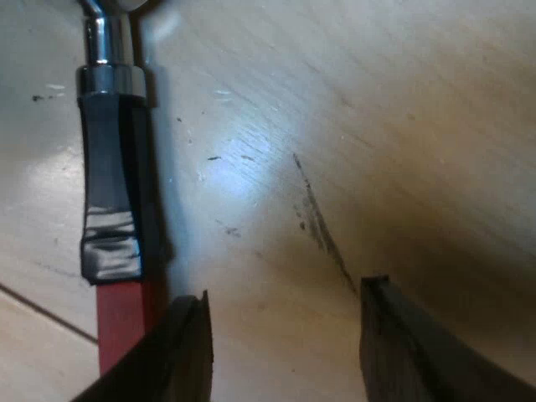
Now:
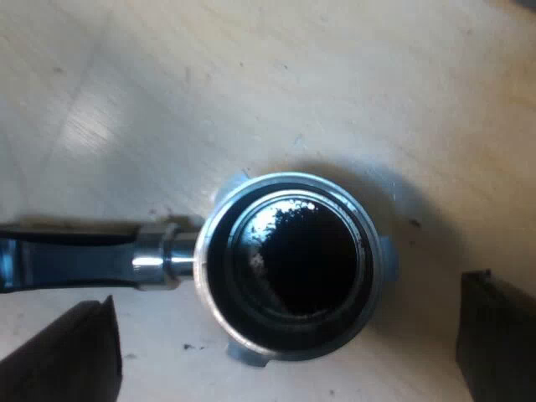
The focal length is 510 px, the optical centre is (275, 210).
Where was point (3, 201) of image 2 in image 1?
out of view
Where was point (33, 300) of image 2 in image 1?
out of view
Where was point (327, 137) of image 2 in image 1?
out of view
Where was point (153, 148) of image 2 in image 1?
out of view
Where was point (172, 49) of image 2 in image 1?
out of view
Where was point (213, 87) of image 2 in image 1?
out of view
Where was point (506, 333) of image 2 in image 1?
on the gripper
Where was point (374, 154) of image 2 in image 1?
out of view
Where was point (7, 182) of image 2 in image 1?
out of view
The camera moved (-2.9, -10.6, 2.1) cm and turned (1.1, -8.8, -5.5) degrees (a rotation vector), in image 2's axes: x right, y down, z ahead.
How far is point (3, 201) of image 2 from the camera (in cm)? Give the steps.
Match in image 1: out of view, so can't triangulate
Depth ≈ 22.4 cm
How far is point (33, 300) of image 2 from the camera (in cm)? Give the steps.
Match in image 1: out of view, so can't triangulate
Depth ≈ 22.4 cm
